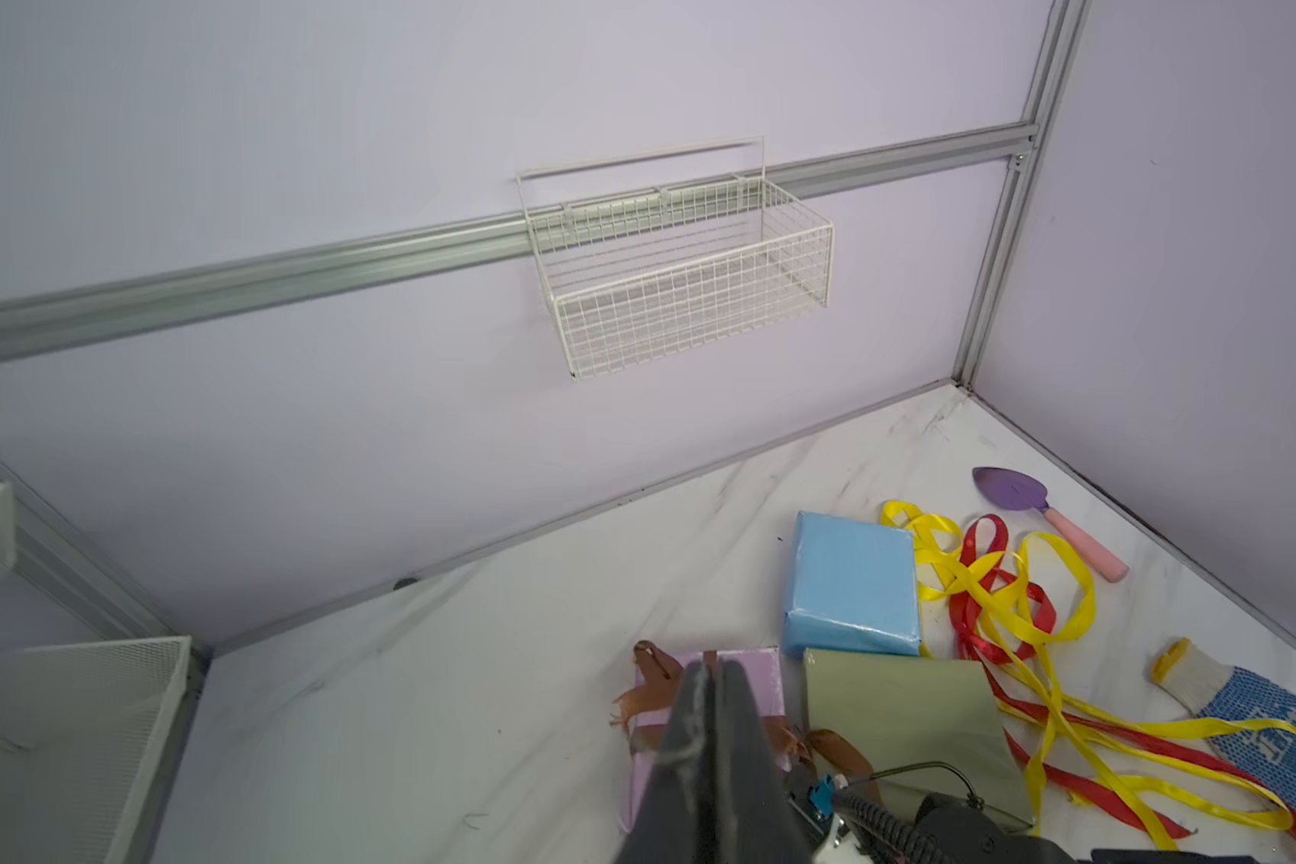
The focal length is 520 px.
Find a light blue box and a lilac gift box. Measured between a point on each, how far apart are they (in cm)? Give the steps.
Light blue box: pixel (852, 591), depth ~ 54.5 cm
Lilac gift box: pixel (766, 655), depth ~ 49.9 cm
Offset across the image ~ 10.4 cm
Depth offset = 54.5 - 49.9 = 4.6 cm
Straight-line distance = sqrt(offset across the image**2 + depth offset**2) = sqrt(10.4**2 + 4.6**2) = 11.4 cm
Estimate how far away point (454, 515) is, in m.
0.677
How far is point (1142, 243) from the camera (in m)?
0.658
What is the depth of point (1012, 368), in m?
0.892
